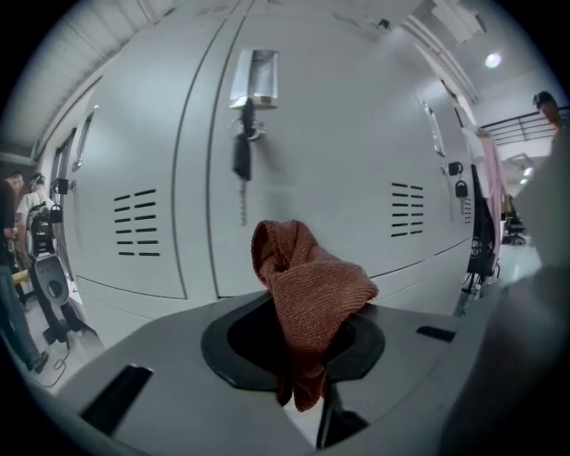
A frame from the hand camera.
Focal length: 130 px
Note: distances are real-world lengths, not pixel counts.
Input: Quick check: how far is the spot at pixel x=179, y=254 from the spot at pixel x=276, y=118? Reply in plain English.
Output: Straight-line distance, the spot at pixel x=179, y=254 to the spot at pixel x=276, y=118: 5.8 inches.
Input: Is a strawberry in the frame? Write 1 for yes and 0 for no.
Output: 0
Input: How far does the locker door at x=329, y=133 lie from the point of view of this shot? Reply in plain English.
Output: The locker door at x=329, y=133 lies at roughly 4.3 inches from the camera.
